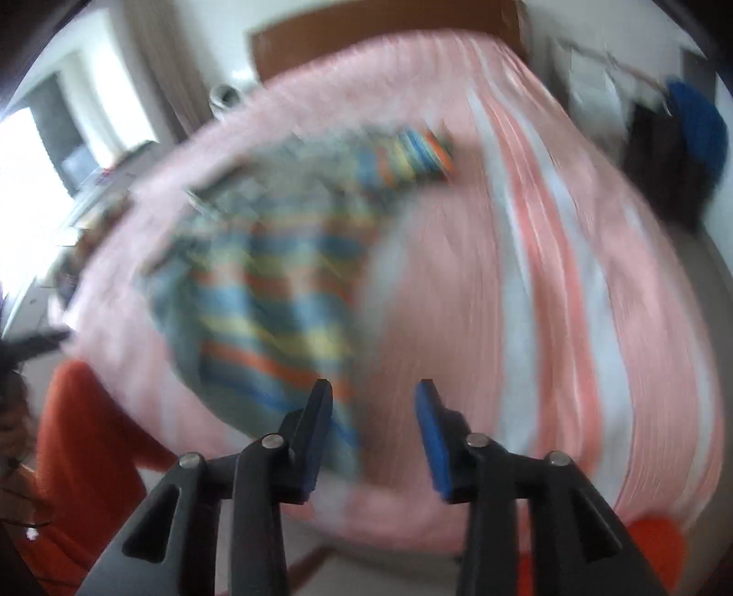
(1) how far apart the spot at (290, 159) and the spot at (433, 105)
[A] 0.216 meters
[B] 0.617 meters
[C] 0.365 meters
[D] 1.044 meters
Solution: [C] 0.365 meters
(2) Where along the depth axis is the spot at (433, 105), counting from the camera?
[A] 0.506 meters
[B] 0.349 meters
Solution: [A] 0.506 meters
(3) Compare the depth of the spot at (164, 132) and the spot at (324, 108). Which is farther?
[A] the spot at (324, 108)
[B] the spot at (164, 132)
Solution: [B] the spot at (164, 132)
